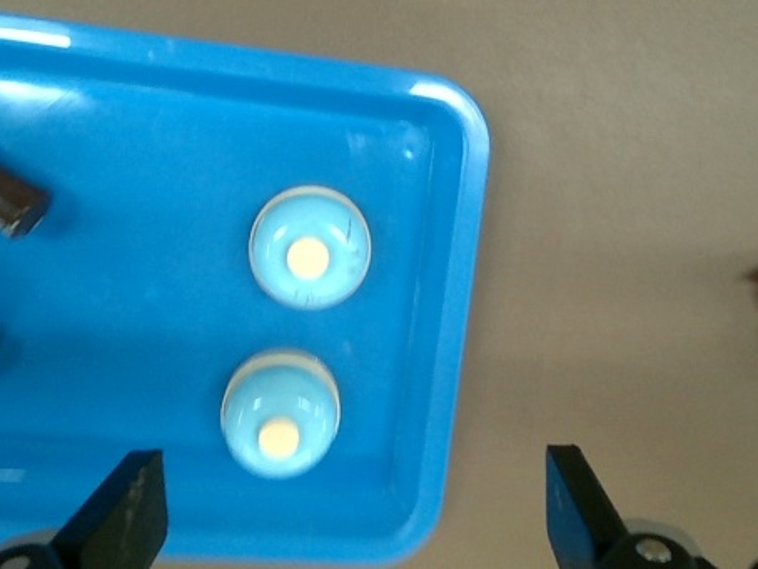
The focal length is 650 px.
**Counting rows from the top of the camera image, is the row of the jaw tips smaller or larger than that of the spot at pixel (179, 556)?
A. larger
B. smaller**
B

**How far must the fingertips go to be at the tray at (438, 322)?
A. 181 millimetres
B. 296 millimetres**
A

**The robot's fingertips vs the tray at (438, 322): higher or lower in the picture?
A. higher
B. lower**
B

